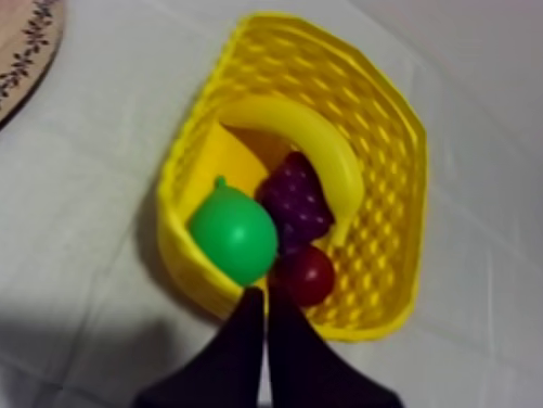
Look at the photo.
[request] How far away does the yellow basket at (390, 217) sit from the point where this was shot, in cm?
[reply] 32.3 cm
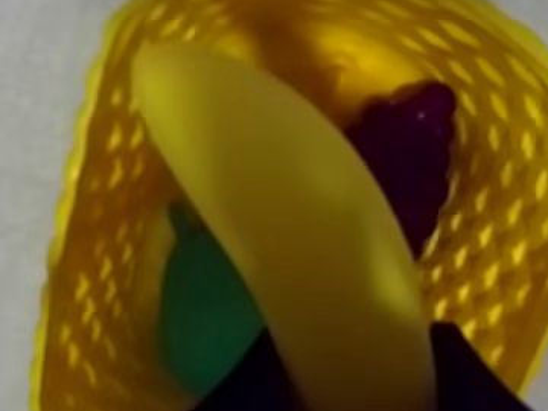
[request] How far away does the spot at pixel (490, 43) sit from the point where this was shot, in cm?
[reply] 19.7 cm
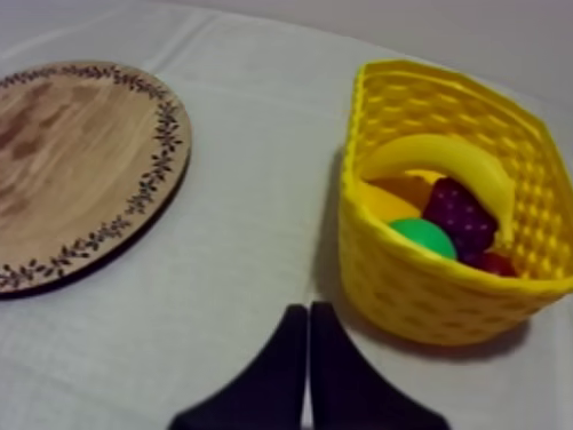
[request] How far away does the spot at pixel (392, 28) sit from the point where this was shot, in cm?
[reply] 57.7 cm
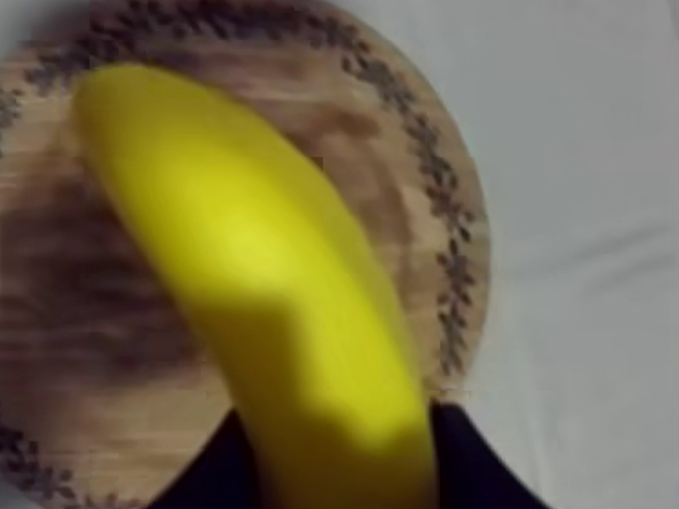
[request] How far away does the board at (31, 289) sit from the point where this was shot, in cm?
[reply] 32.9 cm
